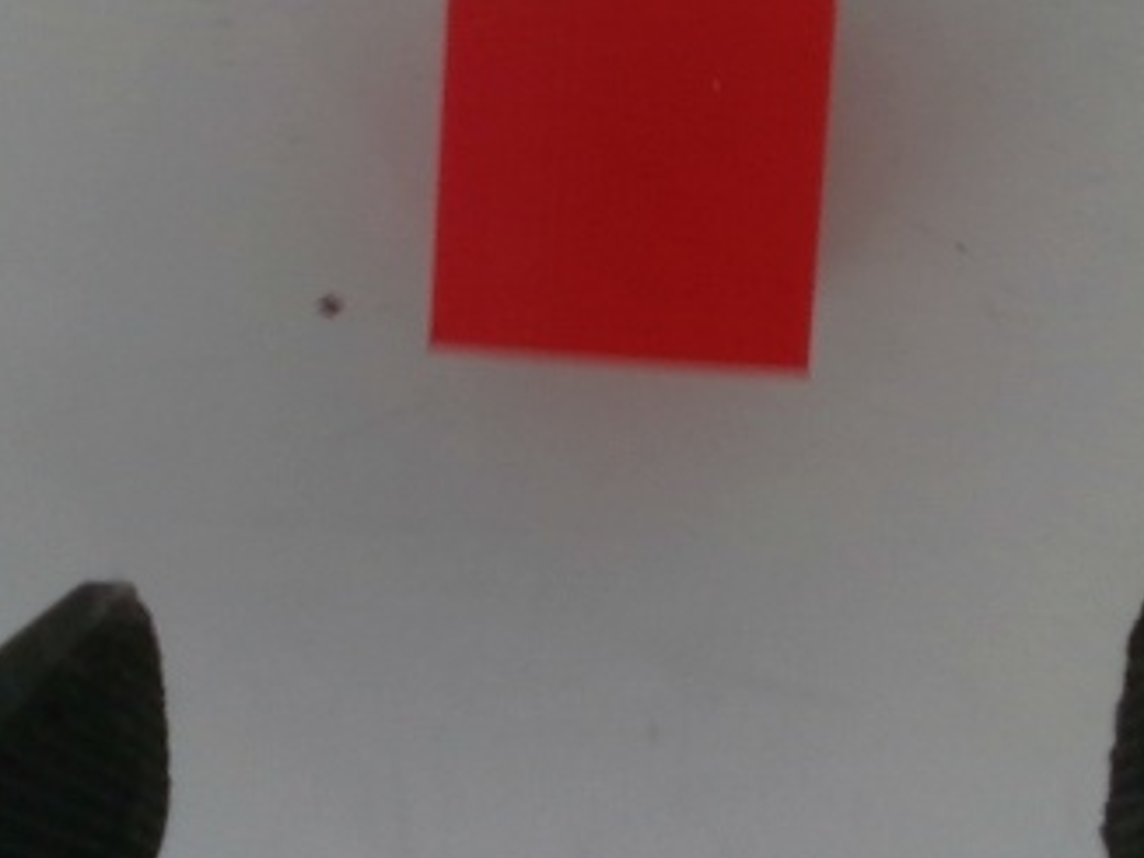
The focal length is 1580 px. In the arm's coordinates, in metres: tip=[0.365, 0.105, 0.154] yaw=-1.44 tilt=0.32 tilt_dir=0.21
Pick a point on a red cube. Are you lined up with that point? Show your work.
Red cube: at (634, 75)
Where the gripper would land: (612, 454)
Gap right in the picture ≈ 0.002 m
Gap up in the picture ≈ 0.057 m
Picture right, in the arm's axes = (cos(yaw), sin(yaw)) = (cos(-1.44), sin(-1.44)) = (0.130, -0.991)
Picture up, in the arm's axes = (-sin(yaw), cos(yaw)) = (0.991, 0.130)
Move = gap right * picture right + gap up * picture up = 0.002 * (0.130, -0.991) + 0.057 * (0.991, 0.130) = (0.057, 0.005) m
New position = tip + move = (0.365, 0.105) + (0.057, 0.005) = (0.422, 0.110) m
Length of the move = sqrt(0.057^2 + 0.005^2) = 0.057 m
Lined up (within 0.02 m)? 0.057 >= 0.02, so no
